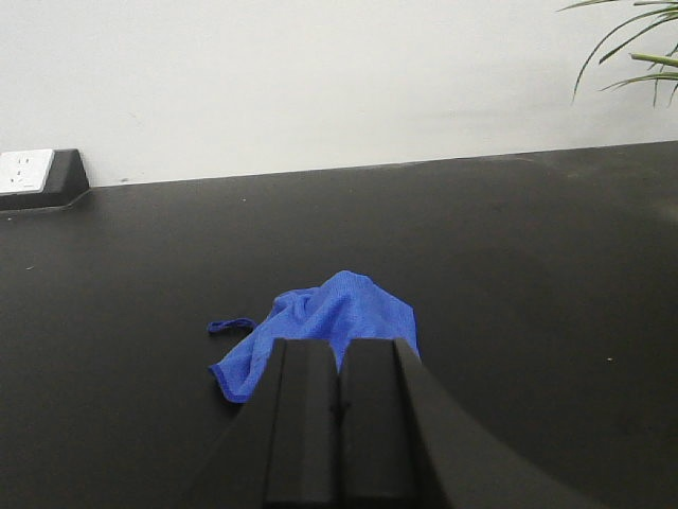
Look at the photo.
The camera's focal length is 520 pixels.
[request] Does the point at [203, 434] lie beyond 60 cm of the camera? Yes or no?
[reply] No
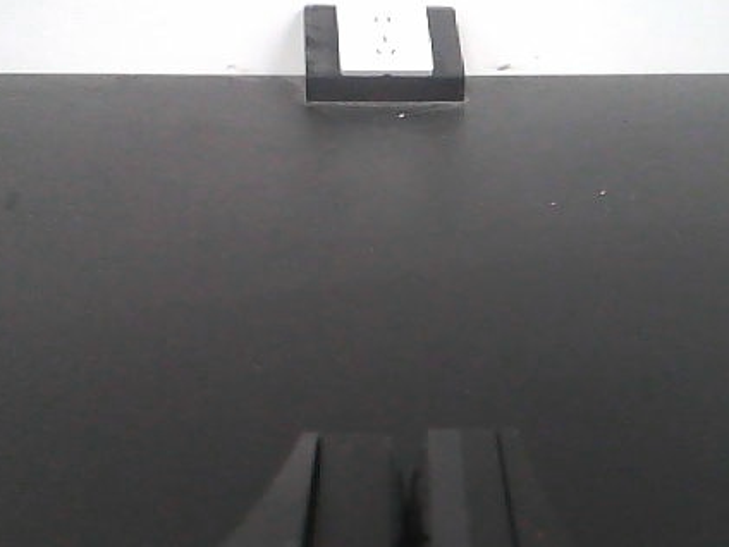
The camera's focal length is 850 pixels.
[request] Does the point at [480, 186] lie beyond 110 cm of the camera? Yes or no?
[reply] No
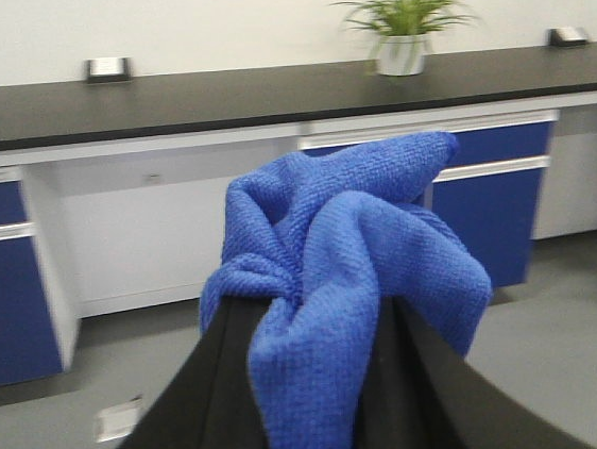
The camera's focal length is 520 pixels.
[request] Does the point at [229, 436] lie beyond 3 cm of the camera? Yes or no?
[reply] Yes
